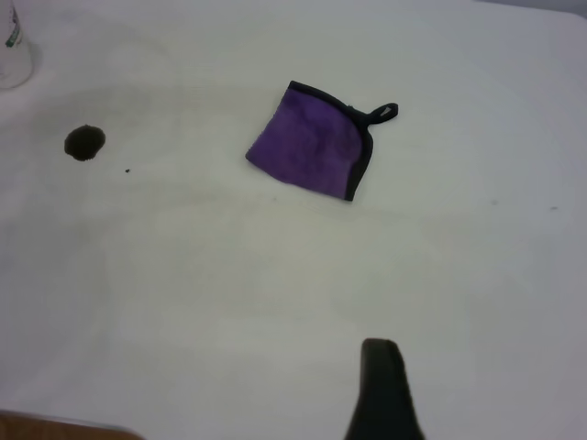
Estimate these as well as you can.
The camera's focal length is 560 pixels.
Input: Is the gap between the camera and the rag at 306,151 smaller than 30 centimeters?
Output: no
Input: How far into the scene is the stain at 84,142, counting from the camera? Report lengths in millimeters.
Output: 588 millimeters
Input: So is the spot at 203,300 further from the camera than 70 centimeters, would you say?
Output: no
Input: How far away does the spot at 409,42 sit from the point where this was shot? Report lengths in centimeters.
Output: 67.7 centimeters
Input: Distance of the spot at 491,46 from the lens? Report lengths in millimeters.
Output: 678 millimeters
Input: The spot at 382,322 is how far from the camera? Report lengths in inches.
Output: 19.6 inches
